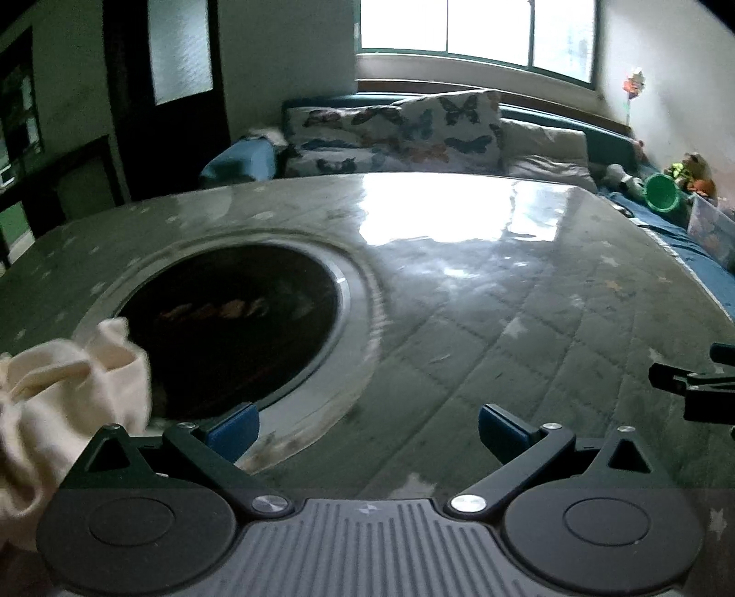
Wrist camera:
- Please report the distance between the lens and the point at [151, 231]. Answer in a sentence.
- The z-distance from the camera to the point at [151, 231] is 407 mm.
- Find the distance between the point at [517, 225] and the camera. Answer in a sentence.
- Seen from the camera, the point at [517, 225] lies at a depth of 393 mm.
- Estimate the distance between the camera and the point at [382, 181]. Tell me briefly.
- The camera depth at the point at [382, 181] is 502 mm.
- distance camera the point at [144, 223]
Answer in a sentence.
- The point at [144, 223] appears at a camera distance of 433 mm.
- what is distance between the point at [520, 115] and the point at [517, 225]
Answer in a sentence.
- The actual distance between the point at [520, 115] and the point at [517, 225] is close to 1792 mm.
